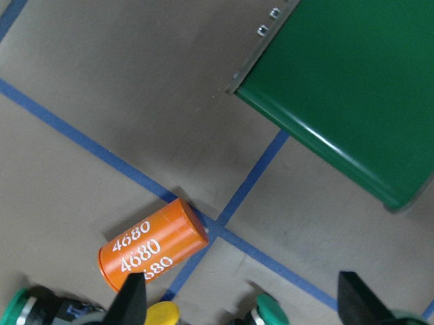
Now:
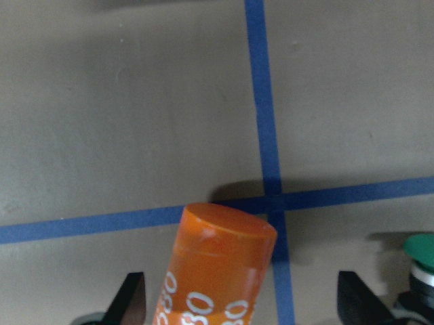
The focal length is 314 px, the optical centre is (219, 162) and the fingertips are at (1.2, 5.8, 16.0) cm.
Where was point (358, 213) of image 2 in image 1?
[250, 264]
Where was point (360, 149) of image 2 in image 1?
[275, 236]
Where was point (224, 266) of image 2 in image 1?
[176, 238]
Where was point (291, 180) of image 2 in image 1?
[233, 224]
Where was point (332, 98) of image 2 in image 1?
[282, 202]
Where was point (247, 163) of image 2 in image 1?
[219, 199]
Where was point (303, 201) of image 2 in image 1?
[230, 238]
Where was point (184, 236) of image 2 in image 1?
[168, 211]
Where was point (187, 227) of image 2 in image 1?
[173, 208]
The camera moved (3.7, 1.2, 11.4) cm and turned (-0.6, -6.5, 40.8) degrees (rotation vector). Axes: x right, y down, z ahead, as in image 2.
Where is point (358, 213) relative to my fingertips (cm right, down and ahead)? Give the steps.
In image 1: (250, 264)
Lens distortion: small
Corrected for the turn = (250, 264) rotated by (0.6, 6.5, -40.8) degrees = (344, 205)
Disparity in x = 344 - 358 = -14 px
Pixels from centre = 344 - 219 = 125 px
Depth = (focal length * move right - pixels from centre * move ahead) / disparity = (314 * 3.7 - 125 * 11.4) / (-14) = (1161.8 - 1425) / (-14) = -263.2 / (-14) = 18.8 cm
Right of the camera = (x - centre x) * depth / focal length = (358 - 219) * 18.8 / 314 = 8.3 cm
Down from the camera = (y - centre y) * depth / focal length = (213 - 162) * 18.8 / 314 = 3.1 cm
Offset = (right, down, depth) - fingertips = (8.3, 3.1, 18.8) - (1.2, 5.8, 16.0) = (7.1, -2.7, 2.8) cm
Between the fingers? no
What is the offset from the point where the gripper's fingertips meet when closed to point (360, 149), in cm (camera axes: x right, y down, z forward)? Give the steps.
In image 1: (275, 236)
Lens distortion: small
Corrected for the turn = (275, 236) rotated by (0.6, 6.5, -40.8) degrees = (345, 167)
Disparity in y = 167 - 149 = 18 px
Pixels from centre = 167 - 162 = 5 px
Depth = (focal length * move down - pixels from centre * move ahead) / disparity = (314 * 1.2 - 5 * 11.4) / 18 = (376.8 - 57) / 18 = 319.8 / 18 = 17.8 cm
Right of the camera = (x - centre x) * depth / focal length = (360 - 219) * 17.8 / 314 = 8.0 cm
Down from the camera = (y - centre y) * depth / focal length = (149 - 162) * 17.8 / 314 = -0.7 cm
Offset = (right, down, depth) - fingertips = (8.0, -0.7, 17.8) - (1.2, 5.8, 16.0) = (6.8, -6.5, 1.8) cm
Between the fingers? no
